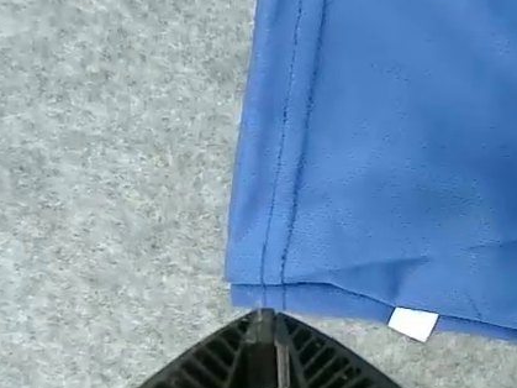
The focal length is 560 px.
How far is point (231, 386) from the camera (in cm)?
10.3
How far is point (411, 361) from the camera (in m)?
0.20
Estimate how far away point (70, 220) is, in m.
0.20
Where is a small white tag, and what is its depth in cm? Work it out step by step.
Pixel: (413, 325)
Endpoints: (391, 315), (432, 329)
Size in the image = √((432 - 391)² + (329 - 315)²) = 43 px
Actual size ≈ 1.5 cm
Depth = focal length · actual size / size in the image = 560 · 1.5 / 43 = 19.5 cm
